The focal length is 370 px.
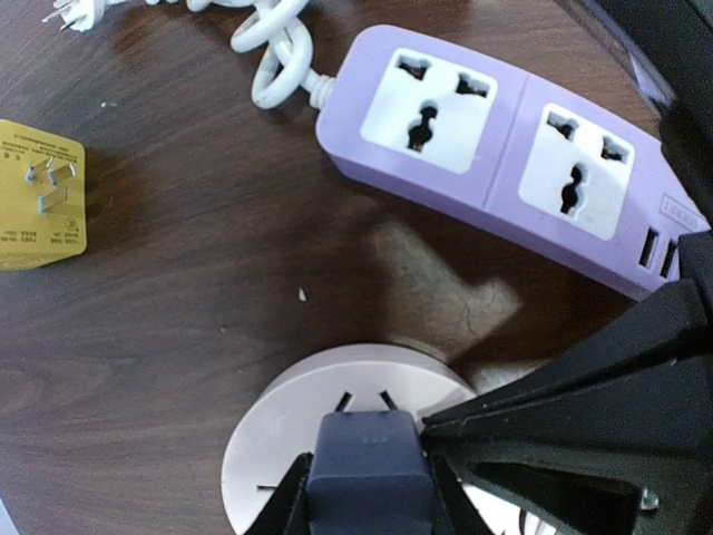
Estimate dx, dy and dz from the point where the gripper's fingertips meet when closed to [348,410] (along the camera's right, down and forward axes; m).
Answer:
(-0.006, -0.014, 0.014)

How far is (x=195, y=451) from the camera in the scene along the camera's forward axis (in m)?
0.153

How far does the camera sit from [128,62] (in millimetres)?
149

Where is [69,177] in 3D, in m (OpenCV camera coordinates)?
(-0.137, -0.047, 0.132)

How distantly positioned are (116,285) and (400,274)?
135 millimetres

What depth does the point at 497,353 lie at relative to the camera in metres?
0.134

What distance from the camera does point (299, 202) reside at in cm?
14.1

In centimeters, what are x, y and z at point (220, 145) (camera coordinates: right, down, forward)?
(-6.2, -5.6, 14.4)

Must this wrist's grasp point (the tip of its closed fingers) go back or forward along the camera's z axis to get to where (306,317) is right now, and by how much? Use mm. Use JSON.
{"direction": "forward", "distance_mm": 49}

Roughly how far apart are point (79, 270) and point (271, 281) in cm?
11.5

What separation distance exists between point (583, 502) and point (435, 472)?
0.136ft

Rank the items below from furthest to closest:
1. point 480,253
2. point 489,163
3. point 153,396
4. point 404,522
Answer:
1. point 153,396
2. point 480,253
3. point 489,163
4. point 404,522

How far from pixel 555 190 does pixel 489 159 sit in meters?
0.022

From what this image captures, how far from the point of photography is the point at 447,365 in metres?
0.136

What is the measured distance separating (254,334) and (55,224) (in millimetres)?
114

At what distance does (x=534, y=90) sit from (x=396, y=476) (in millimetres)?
112

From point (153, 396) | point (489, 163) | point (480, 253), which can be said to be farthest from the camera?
point (153, 396)

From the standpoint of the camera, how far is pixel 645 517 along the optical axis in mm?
55

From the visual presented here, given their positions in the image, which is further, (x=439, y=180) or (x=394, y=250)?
(x=394, y=250)

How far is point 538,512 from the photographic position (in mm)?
77

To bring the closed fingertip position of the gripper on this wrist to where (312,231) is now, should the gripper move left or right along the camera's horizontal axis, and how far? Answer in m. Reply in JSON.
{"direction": "left", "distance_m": 0.021}

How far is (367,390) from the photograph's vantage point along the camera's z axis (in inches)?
4.19

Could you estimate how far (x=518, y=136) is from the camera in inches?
3.92

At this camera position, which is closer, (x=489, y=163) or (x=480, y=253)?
(x=489, y=163)

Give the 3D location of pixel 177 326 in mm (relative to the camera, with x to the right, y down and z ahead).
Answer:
(-83, 21, 151)

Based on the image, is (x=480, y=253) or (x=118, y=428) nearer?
(x=480, y=253)

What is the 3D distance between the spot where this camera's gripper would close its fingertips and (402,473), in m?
0.025
